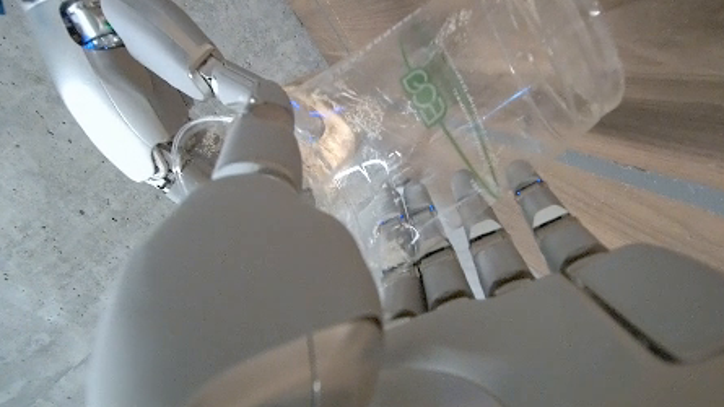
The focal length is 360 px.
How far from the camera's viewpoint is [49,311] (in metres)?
0.840

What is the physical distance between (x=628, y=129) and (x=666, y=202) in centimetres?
5.4

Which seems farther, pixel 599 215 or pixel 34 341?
pixel 34 341

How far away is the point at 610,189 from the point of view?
0.847ft

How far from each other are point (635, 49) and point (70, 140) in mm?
912

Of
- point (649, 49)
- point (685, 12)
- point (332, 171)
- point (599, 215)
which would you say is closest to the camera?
point (332, 171)

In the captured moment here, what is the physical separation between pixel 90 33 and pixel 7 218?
788 millimetres

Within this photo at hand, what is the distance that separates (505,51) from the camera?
0.121m

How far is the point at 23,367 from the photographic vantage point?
0.861 metres

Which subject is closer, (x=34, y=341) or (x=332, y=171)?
(x=332, y=171)

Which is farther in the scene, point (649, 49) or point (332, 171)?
point (649, 49)

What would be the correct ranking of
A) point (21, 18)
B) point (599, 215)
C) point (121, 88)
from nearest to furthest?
1. point (121, 88)
2. point (599, 215)
3. point (21, 18)

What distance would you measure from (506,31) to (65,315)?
3.448ft

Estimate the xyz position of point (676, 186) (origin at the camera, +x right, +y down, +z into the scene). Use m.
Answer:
(0.189, -0.009, 0.203)

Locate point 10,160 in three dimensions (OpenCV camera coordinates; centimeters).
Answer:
(-66.0, -7.4, 74.0)

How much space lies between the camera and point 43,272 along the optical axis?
32.02 inches

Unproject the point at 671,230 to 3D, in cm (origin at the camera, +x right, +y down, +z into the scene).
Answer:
(21.1, 1.7, 23.0)

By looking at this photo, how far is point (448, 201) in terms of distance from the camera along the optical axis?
0.125m

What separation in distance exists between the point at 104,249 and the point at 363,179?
90.6 cm

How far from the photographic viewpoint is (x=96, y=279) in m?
0.847

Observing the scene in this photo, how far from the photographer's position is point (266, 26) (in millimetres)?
785

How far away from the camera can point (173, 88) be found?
0.242m

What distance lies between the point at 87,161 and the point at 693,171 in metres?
0.938
